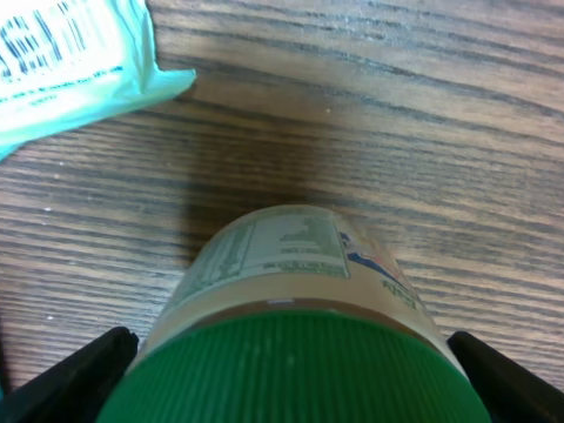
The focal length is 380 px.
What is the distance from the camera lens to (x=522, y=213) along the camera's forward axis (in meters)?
0.113

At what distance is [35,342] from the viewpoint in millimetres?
130

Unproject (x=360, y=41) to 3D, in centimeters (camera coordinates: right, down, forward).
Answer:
(2.1, -4.6, 10.2)

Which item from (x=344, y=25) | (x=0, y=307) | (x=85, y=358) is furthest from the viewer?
(x=0, y=307)

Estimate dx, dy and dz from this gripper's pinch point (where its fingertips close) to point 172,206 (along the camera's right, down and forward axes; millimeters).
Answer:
(-37, -36, 21)

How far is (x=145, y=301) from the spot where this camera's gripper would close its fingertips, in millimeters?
58

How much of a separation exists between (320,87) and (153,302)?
0.085 meters

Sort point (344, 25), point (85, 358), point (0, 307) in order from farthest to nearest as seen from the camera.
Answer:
point (0, 307)
point (344, 25)
point (85, 358)

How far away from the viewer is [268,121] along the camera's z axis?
10.8 centimetres

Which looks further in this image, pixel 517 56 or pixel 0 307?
pixel 0 307

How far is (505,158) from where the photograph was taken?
0.357ft

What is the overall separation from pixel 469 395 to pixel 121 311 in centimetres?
10.6

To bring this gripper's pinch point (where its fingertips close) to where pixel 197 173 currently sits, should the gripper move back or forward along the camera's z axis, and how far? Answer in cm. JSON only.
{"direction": "forward", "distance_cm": 1.8}

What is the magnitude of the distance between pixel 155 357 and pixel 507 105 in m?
0.109

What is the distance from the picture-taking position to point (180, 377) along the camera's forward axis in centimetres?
5.6

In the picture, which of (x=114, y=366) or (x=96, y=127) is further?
(x=96, y=127)

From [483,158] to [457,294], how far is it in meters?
0.045

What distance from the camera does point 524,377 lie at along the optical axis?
0.219ft

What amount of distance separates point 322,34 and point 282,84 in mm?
17

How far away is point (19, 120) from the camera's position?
0.087 metres

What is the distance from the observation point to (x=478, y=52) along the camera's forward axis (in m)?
0.101

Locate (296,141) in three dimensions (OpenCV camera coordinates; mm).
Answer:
(4, -20, 110)

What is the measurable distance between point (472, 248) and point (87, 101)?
0.375ft

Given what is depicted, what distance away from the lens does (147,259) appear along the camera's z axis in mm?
121

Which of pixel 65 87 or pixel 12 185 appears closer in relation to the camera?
pixel 65 87

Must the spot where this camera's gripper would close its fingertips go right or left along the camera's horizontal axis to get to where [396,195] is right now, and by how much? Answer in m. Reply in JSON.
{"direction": "right", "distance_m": 0.030}

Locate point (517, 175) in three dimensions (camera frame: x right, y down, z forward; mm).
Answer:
(71, -11, 110)
